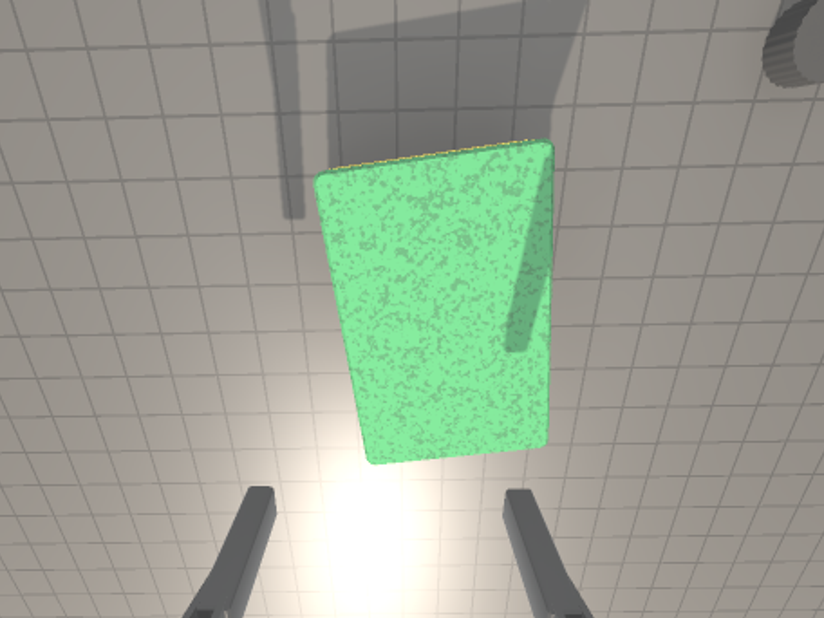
- camera view, up or down, to get the fingers pointed at the cap
- up
- Along the gripper's forward direction, how far do the fingertips have left to the sponge in cm? No need to be exact.
- 3 cm
- Given the wrist camera frame, should the end effector be moved up or down to point directly at the sponge?
- up
- From the wrist cam's point of view, where is point <255, 302> relative to the gripper's aim, horizontally and vertically in cm? No need to be exact.
- 5 cm to the left, 4 cm up
- Which way should the end effector shift to line up with the cap, left or right?
- right
- sideways move needed to align with point <452, 400> in cm? No need to be exact.
- 2 cm to the right
